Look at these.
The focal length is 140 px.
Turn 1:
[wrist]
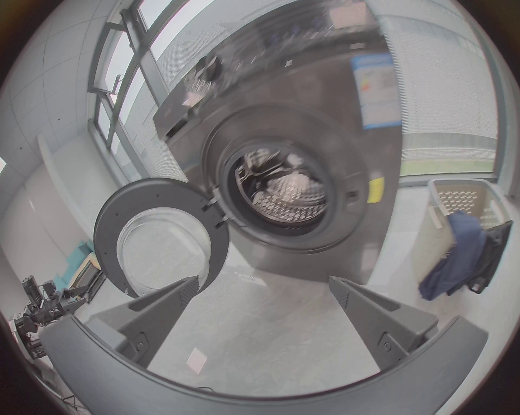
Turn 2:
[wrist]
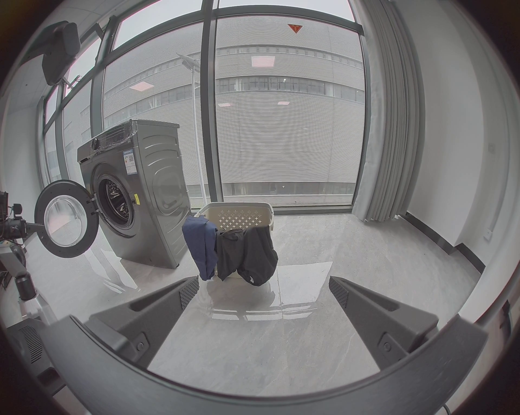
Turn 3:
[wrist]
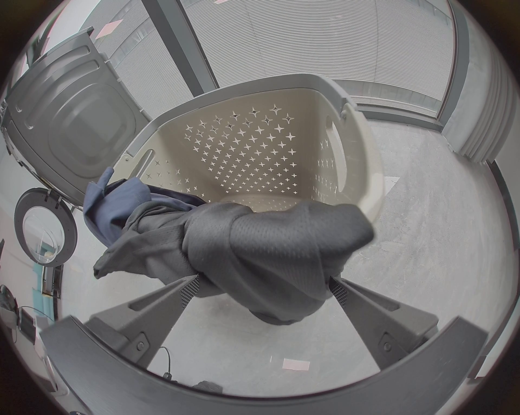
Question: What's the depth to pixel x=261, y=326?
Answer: 30.4 cm

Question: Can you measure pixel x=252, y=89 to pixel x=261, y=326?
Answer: 52.7 cm

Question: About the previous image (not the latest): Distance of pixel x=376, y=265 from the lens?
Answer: 72.0 cm

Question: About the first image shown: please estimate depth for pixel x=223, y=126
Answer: 27.6 cm

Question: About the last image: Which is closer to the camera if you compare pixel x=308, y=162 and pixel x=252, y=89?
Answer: Pixel x=252, y=89

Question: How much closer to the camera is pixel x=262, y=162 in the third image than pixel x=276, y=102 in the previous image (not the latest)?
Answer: 68.2 cm

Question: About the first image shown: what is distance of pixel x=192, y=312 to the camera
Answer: 65.1 cm

